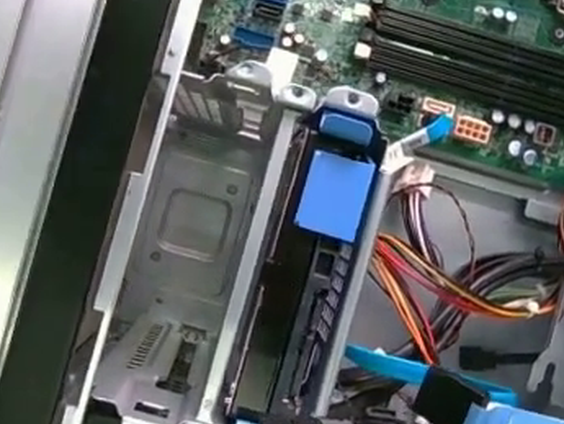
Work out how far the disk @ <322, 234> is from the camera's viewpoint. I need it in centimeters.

Maybe 21.7 centimeters.

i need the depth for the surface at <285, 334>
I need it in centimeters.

I'd say 22.0 centimeters.

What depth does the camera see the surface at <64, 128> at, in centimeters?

36.6 centimeters or so.

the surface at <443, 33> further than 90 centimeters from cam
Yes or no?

no

